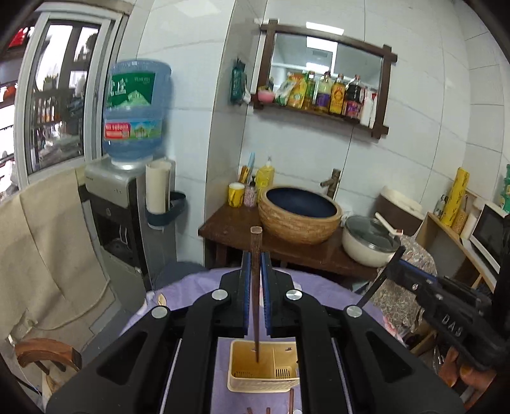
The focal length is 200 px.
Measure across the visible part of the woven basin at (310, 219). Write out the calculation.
Actual span ≈ 34.3 cm
Edges: (259, 203), (336, 227)
Apparent span = sqrt((336 - 259)^2 + (227 - 203)^2) = 81 px
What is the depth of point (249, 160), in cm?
107.4
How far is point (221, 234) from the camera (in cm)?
80.2
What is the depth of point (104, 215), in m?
0.65
